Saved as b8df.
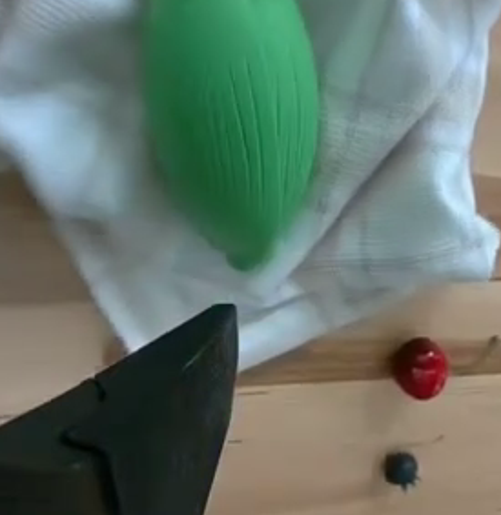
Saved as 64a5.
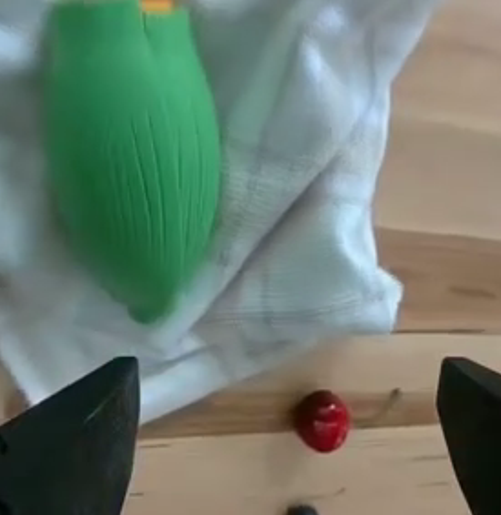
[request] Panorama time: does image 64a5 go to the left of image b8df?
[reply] no
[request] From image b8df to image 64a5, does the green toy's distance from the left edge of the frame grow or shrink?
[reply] shrink
